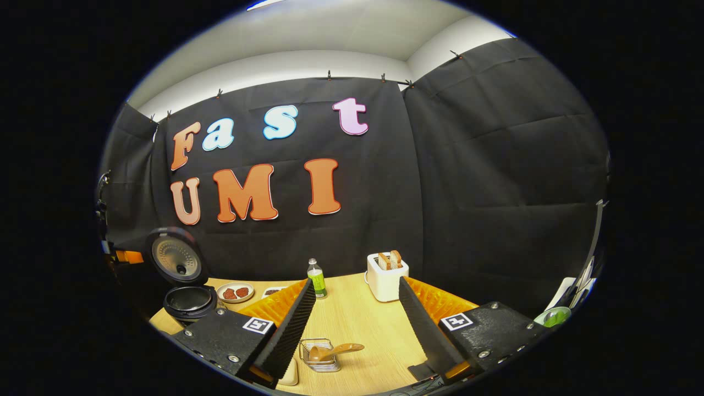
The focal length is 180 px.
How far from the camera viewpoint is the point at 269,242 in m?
0.836

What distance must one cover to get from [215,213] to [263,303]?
972mm

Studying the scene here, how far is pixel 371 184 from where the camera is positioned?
942mm

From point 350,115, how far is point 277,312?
41.42 inches

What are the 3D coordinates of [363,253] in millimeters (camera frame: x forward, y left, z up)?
(949, -56, -332)

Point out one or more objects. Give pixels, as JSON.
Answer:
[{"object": "wooden spoon", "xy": [335, 351]}]

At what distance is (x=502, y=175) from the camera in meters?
0.514

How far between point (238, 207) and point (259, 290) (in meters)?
0.506

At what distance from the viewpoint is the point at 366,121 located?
0.930m

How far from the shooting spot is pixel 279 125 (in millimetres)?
824

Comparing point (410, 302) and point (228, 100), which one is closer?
point (410, 302)

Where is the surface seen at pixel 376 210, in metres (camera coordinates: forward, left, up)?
(0.947, -0.126, -0.051)

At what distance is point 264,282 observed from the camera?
782mm

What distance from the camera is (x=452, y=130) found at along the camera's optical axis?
2.384 ft

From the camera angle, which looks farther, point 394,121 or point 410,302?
point 394,121

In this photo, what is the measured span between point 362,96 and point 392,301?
125.0 centimetres

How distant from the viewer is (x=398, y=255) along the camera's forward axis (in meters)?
0.574

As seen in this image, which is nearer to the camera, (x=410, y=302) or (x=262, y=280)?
(x=410, y=302)
